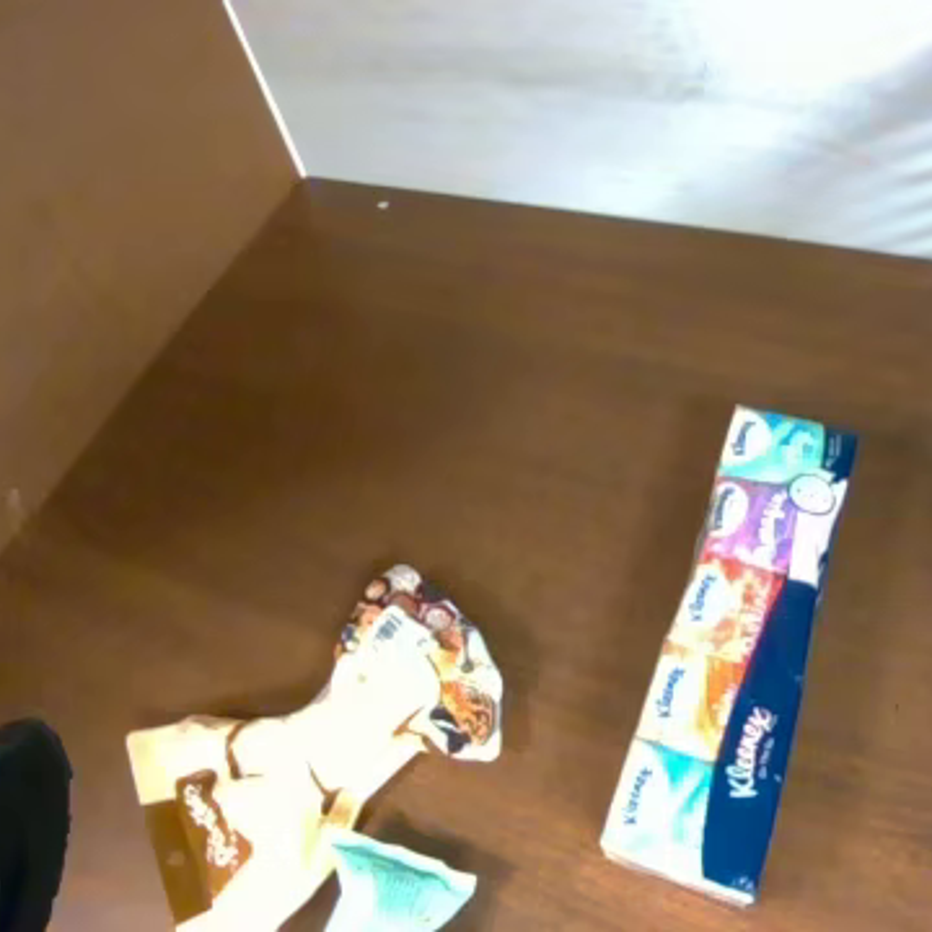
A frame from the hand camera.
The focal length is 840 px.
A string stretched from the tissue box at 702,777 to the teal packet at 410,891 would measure 16.0 centimetres.
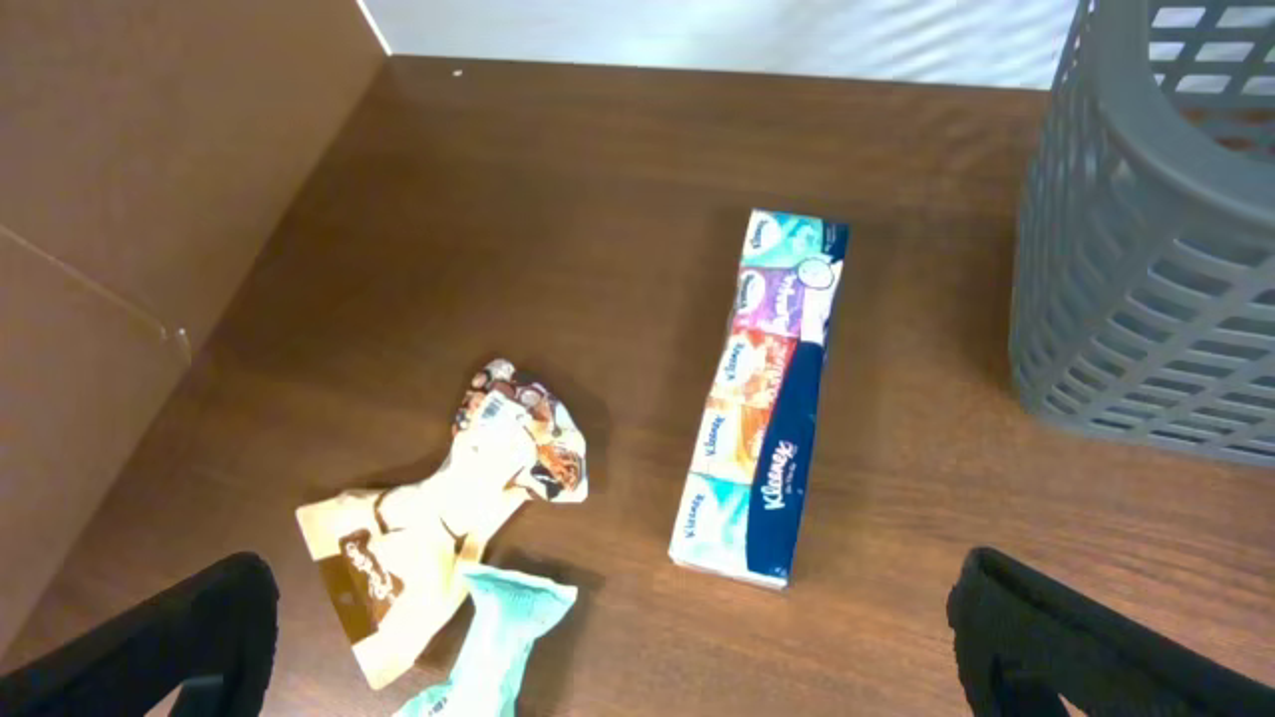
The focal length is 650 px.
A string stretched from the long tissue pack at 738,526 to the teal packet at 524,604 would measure 15.2 centimetres.
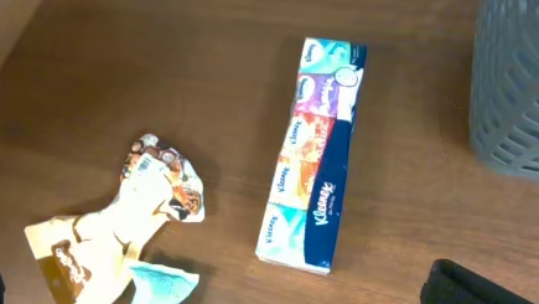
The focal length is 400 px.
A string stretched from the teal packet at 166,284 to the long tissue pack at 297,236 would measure 15.1 centimetres.
